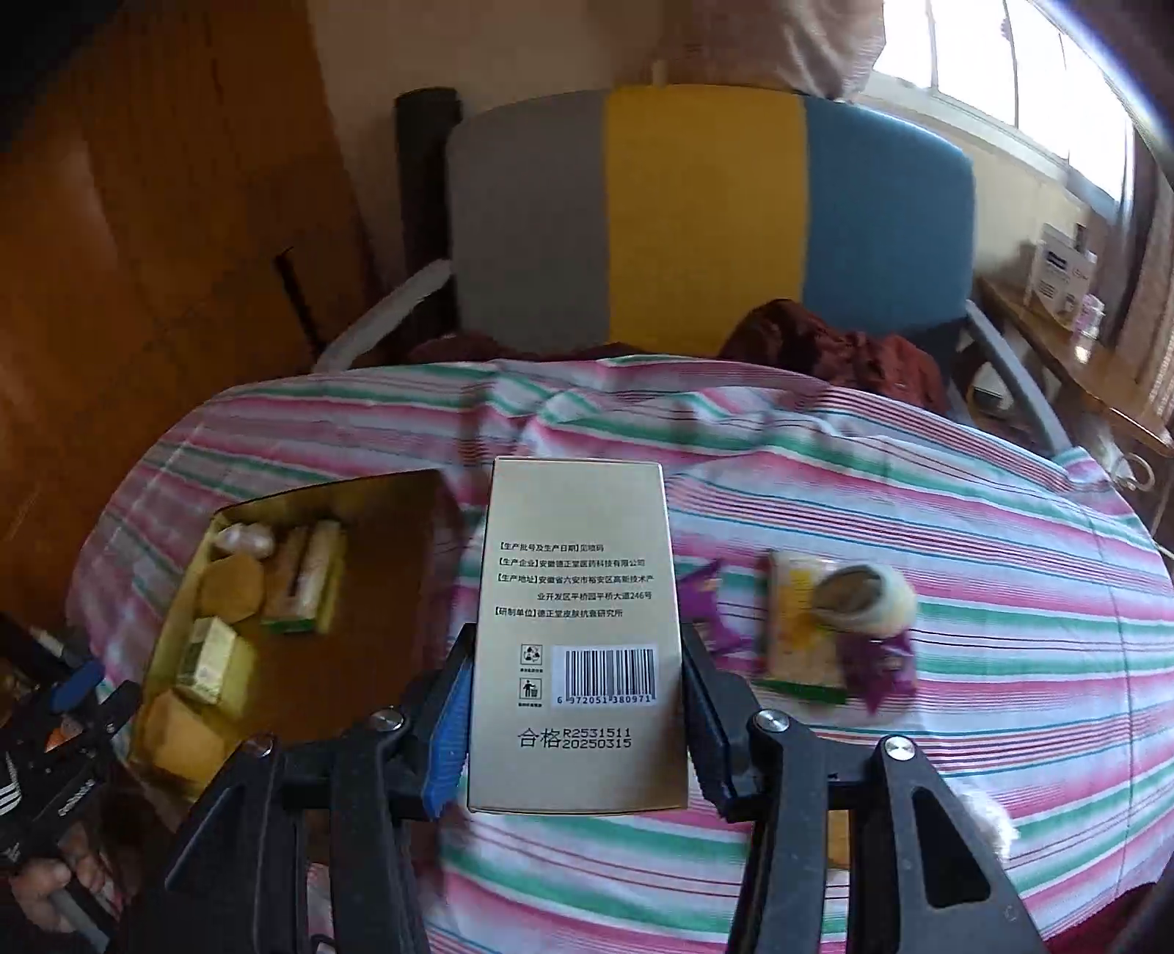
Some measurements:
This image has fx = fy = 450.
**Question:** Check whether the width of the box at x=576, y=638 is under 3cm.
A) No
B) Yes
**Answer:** A

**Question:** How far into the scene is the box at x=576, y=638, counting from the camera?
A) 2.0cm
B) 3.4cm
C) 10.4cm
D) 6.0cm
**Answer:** C

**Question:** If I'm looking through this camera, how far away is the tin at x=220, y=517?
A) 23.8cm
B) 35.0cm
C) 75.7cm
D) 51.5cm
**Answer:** B

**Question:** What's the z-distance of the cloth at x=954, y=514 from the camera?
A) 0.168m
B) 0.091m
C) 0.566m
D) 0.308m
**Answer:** D

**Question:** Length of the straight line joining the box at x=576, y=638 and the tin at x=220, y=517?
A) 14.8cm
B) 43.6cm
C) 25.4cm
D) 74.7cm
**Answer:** B

